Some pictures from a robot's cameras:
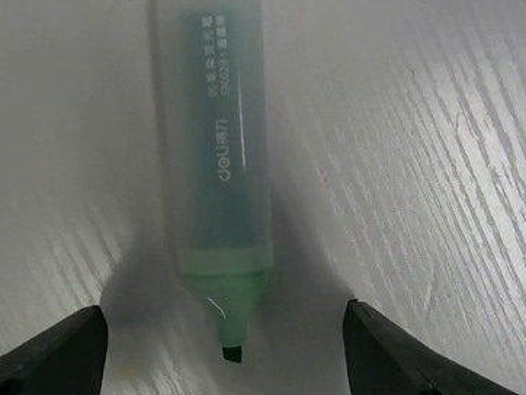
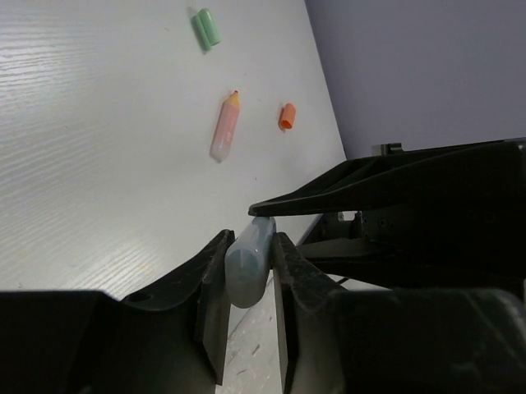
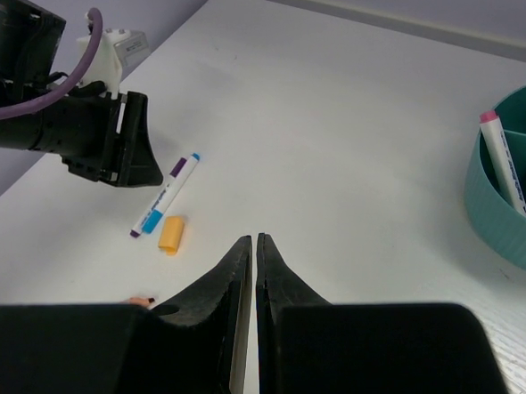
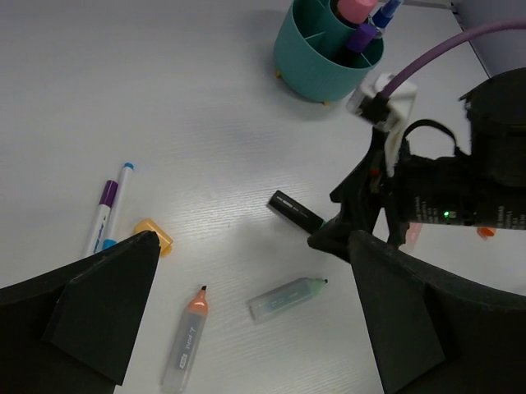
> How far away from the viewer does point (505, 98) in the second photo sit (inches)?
24.7 inches
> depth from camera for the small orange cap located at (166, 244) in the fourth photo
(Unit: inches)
13.5 inches
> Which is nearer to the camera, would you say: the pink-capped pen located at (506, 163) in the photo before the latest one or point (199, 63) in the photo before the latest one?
the pink-capped pen located at (506, 163) in the photo before the latest one
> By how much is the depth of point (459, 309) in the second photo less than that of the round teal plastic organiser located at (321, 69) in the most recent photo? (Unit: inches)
15.8 inches
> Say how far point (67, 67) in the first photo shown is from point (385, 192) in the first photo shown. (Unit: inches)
3.3 inches
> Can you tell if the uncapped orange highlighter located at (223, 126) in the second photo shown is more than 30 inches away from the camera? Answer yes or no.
no
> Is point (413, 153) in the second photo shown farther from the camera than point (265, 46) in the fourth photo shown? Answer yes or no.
no
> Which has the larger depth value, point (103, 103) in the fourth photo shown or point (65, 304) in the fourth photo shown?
point (103, 103) in the fourth photo shown
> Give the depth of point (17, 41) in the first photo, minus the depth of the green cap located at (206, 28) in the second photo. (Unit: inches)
-9.6 inches
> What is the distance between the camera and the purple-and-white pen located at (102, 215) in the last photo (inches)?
13.3 inches
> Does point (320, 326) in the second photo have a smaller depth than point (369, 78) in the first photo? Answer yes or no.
yes
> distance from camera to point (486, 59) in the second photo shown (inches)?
24.2 inches
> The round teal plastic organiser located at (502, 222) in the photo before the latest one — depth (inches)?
9.9 inches
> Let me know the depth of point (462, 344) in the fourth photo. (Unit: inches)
2.6 inches
